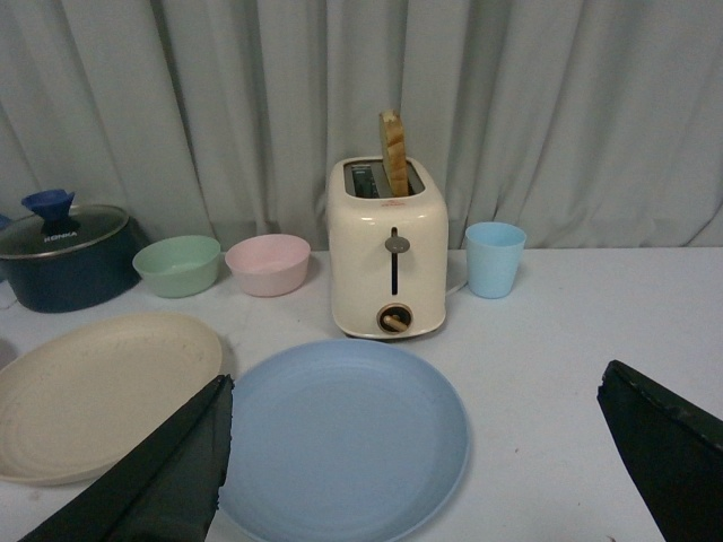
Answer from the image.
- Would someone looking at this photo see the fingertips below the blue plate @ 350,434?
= no
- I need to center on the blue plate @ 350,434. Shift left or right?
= left
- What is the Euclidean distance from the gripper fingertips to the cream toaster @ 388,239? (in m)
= 0.36
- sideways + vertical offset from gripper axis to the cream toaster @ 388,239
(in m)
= 0.02 right; 0.12 down
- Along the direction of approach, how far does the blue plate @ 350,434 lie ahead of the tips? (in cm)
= 20
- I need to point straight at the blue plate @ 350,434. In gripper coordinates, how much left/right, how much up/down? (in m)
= 0.02 left; 0.25 down
